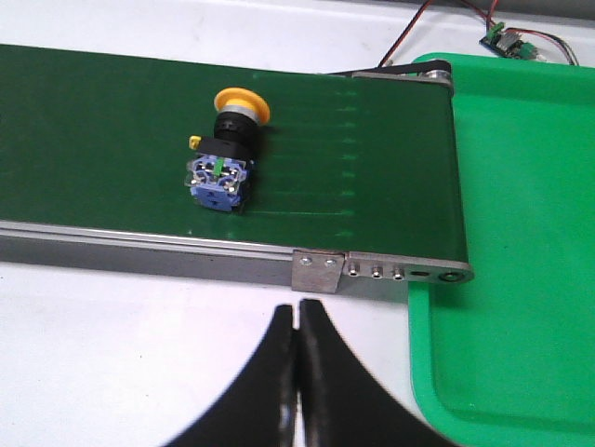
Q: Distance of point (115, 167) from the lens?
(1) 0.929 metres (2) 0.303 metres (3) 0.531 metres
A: (2)
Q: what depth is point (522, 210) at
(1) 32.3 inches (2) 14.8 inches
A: (2)
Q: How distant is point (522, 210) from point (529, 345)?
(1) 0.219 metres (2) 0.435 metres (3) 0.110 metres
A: (3)
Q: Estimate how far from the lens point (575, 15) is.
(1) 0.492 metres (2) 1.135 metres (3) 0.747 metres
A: (1)
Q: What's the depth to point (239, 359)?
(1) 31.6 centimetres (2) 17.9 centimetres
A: (1)
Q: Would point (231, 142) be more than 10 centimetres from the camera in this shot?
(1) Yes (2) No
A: (1)
